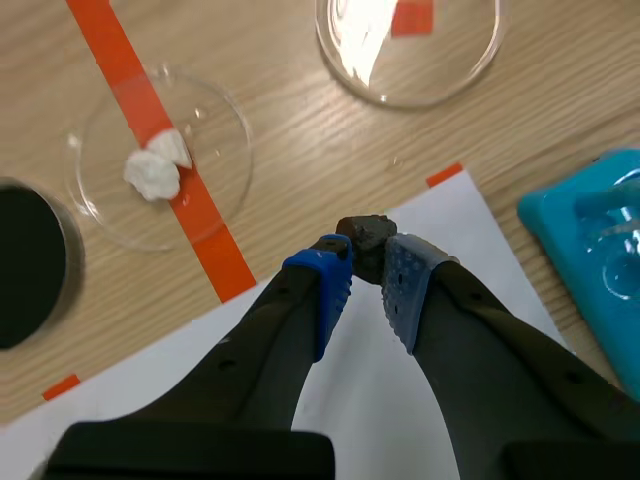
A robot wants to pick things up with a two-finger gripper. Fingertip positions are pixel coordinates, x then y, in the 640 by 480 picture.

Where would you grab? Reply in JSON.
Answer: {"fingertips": [[138, 136], [198, 208]]}

